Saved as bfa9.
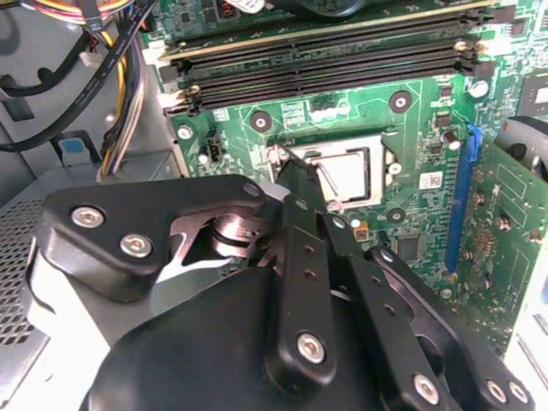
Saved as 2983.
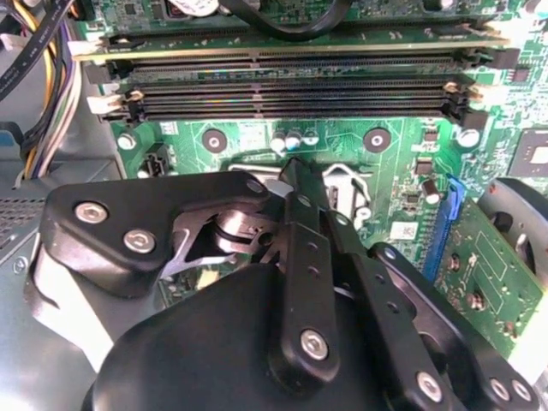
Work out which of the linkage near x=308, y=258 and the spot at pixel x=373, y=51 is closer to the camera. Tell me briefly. The linkage near x=308, y=258 is nearer.
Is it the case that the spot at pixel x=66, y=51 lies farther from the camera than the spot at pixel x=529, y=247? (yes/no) Yes.
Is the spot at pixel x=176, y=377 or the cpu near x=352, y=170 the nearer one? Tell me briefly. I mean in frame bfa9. The nearer one is the spot at pixel x=176, y=377.
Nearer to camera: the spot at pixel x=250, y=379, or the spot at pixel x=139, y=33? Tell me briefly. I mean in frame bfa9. The closer one is the spot at pixel x=250, y=379.
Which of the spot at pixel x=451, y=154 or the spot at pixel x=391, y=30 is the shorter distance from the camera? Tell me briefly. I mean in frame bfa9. The spot at pixel x=391, y=30 is closer.
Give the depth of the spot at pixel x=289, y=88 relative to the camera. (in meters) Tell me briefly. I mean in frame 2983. 0.14 m from the camera.
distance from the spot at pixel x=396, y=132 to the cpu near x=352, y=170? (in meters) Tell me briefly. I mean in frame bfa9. roughly 0.03 m
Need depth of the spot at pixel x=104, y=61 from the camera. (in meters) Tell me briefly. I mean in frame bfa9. 0.16 m, roughly.
